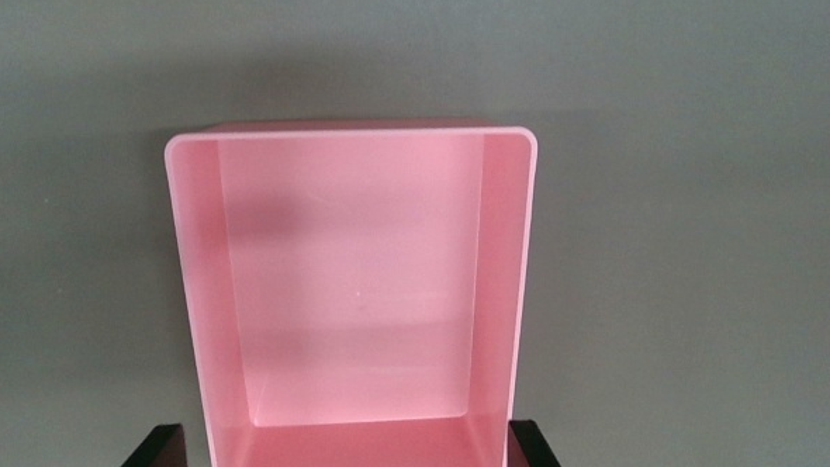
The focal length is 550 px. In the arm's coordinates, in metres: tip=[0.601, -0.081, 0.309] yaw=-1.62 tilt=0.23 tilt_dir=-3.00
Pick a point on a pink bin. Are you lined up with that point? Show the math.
Pink bin: at (353, 251)
Going straight down, the gripper lands at: (349, 178)
Error right in the image ~ 0.002 m
Error up in the image ~ -0.067 m
Image right, in the arm's axes = (cos(yaw), sin(yaw)) = (cos(-1.62), sin(-1.62)) = (-0.049, -0.999)
Image up, in the arm's axes = (-sin(yaw), cos(yaw)) = (0.999, -0.049)
Move = error right * image right + error up * image up = 0.002 * (-0.049, -0.999) + (-0.067) * (0.999, -0.049) = (-0.067, 0.001) m
Goal = tip + move = (0.601, -0.081) + (-0.067, 0.001) = (0.534, -0.080) m
Distance to move = sqrt((-0.067)**2 + 0.001**2) = 0.067 m
Lined up (within 0.02 m)? 0.067 >= 0.02, so no
